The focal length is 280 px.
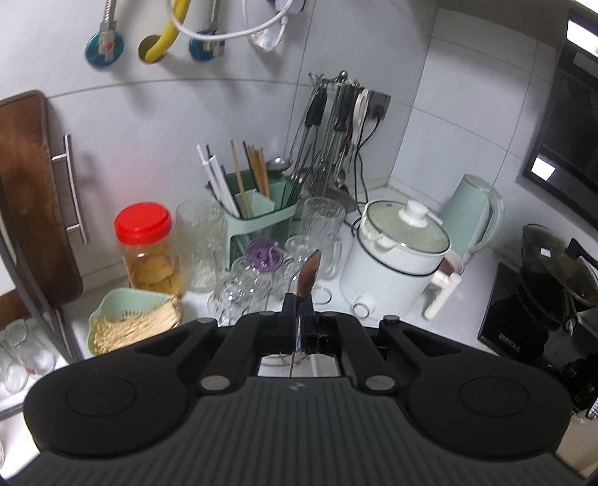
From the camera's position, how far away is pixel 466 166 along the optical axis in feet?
2.883

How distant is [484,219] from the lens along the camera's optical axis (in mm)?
644

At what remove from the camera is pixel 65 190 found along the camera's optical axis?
275 millimetres

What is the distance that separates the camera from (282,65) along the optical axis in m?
0.472

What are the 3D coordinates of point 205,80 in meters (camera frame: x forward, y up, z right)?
(0.386, 0.249, -0.150)

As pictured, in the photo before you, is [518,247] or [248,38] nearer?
[248,38]

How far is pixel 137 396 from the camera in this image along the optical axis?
0.159ft

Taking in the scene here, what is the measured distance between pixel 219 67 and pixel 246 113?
0.365 feet

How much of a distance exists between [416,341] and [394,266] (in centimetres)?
37.6

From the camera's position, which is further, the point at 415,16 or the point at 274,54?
the point at 415,16

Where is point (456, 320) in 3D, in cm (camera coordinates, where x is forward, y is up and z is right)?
(54.5, -19.3, 35.9)

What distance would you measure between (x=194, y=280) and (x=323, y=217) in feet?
0.833

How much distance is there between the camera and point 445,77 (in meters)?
0.806

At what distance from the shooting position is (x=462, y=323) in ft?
1.776

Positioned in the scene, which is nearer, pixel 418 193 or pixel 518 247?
pixel 518 247

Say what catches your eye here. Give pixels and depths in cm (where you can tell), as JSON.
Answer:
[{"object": "white cooker", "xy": [396, 262], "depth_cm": 43.3}, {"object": "green kettle", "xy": [471, 221], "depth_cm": 66.5}, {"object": "green utensil caddy", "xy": [258, 209], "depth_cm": 51.1}, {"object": "wooden spoon", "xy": [309, 275]}]

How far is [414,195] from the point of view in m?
1.070

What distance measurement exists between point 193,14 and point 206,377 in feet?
1.450
